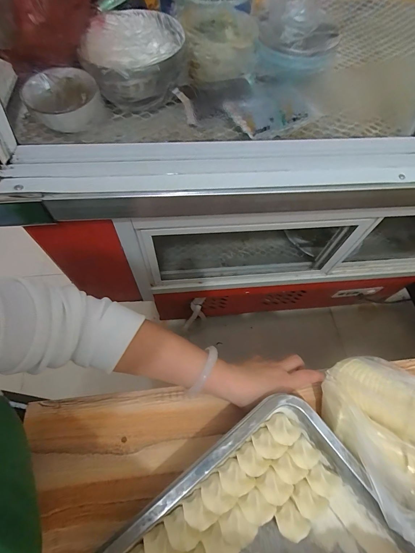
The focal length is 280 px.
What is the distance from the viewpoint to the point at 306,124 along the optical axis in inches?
16.68

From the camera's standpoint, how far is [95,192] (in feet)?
1.225

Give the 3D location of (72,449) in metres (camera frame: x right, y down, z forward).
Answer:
(-0.168, 0.215, 0.343)

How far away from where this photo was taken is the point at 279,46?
1.440ft

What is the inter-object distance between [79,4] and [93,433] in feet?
2.179

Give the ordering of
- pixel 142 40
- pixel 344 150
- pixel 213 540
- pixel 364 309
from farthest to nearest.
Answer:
1. pixel 364 309
2. pixel 142 40
3. pixel 344 150
4. pixel 213 540

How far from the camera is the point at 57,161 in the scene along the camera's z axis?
0.371 m

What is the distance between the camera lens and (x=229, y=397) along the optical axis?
344 mm

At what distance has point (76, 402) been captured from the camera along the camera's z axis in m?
0.367

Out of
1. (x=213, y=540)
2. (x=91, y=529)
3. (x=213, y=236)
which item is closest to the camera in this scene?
(x=213, y=540)

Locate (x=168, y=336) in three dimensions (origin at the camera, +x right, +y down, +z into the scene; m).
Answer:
(-0.049, 0.075, 0.346)

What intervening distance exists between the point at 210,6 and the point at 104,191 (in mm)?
410

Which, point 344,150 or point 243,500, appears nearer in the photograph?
point 243,500

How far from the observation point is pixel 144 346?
0.328 meters

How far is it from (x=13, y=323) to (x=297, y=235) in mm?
639

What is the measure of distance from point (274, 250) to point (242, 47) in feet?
1.501

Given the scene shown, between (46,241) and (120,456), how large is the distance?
35.4 cm

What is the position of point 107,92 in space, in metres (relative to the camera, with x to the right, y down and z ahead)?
(-0.154, -0.282, 0.424)

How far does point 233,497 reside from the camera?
29.3 centimetres

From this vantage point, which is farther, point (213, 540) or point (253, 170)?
point (253, 170)

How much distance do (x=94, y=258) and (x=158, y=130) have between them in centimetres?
25.9

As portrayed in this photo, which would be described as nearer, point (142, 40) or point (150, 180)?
point (150, 180)

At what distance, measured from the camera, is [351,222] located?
0.517 metres
